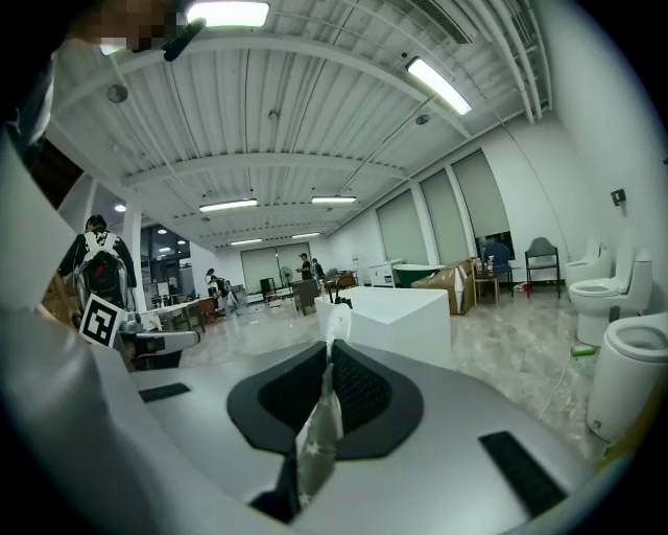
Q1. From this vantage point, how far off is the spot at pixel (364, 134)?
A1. 212.6 cm

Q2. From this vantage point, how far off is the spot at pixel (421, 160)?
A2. 291.0 cm

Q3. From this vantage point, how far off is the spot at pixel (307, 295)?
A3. 354.8 cm

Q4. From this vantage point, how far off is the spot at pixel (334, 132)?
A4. 200.2 cm

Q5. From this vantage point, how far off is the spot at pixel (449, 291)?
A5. 178.5 cm

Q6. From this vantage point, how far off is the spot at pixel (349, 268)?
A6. 579.0 cm

